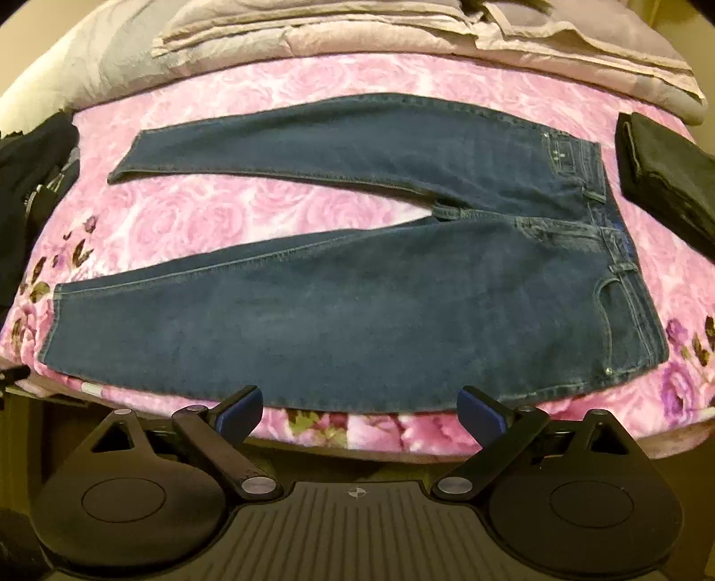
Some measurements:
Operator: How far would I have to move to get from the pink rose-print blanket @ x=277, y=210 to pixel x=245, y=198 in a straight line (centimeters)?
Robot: Straight line: 5.9 cm.
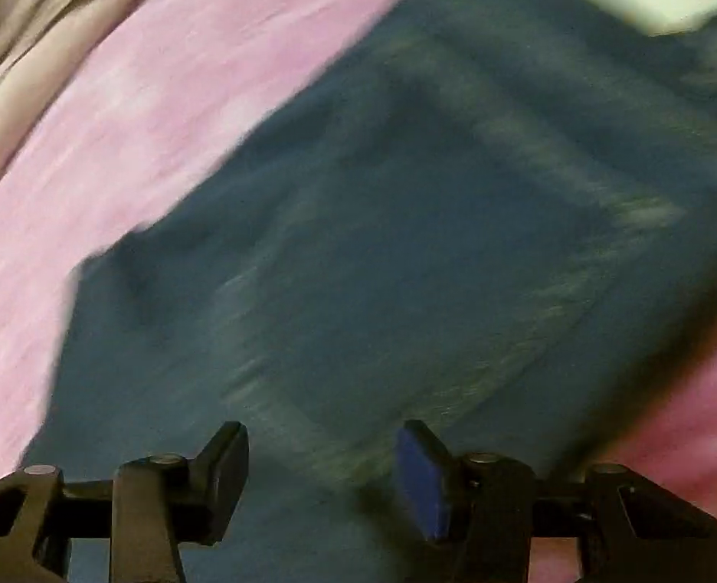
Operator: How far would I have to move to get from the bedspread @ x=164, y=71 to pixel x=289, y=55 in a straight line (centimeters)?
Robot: Straight line: 14.6 cm.
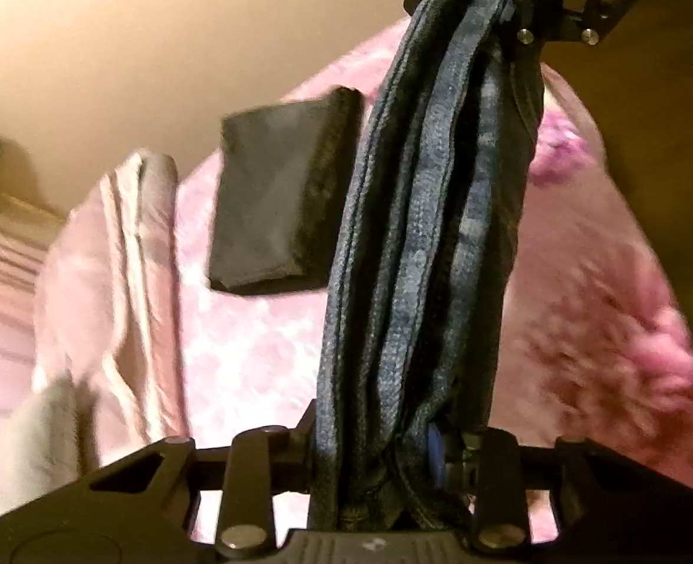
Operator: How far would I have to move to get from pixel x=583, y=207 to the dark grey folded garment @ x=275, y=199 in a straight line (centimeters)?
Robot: Straight line: 43.0 cm.
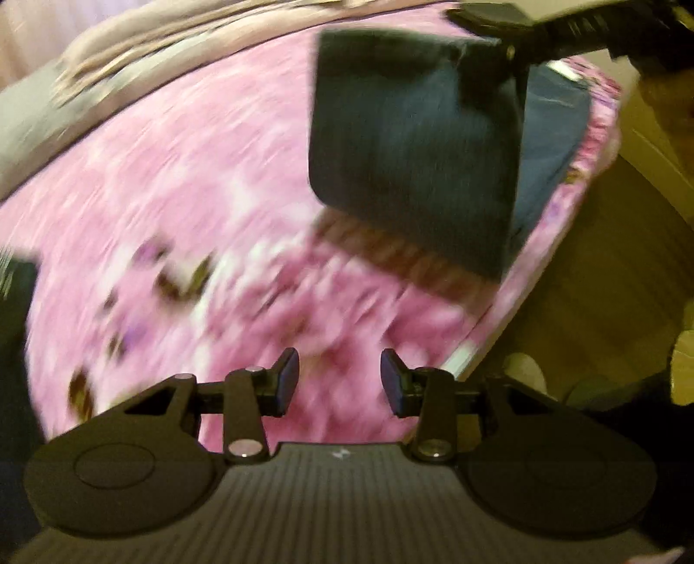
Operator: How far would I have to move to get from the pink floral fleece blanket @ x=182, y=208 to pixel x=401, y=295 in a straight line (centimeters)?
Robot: Straight line: 26.0 cm.
